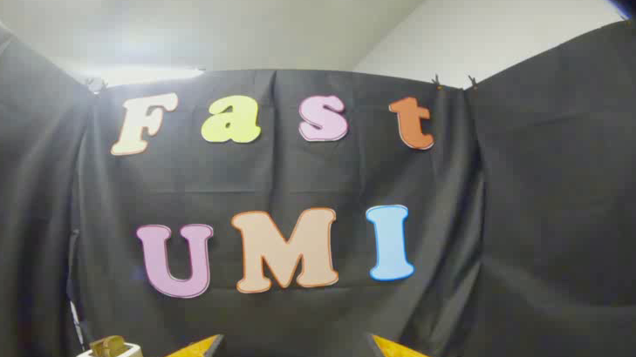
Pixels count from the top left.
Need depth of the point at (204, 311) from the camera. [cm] 81.6 centimeters
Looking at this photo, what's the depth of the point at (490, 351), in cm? 70.1 centimeters
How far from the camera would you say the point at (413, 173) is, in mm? 1068 millimeters
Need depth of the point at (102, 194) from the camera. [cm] 92.9 centimeters
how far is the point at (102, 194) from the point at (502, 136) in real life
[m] 1.665 meters
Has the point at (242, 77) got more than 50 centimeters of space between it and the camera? yes
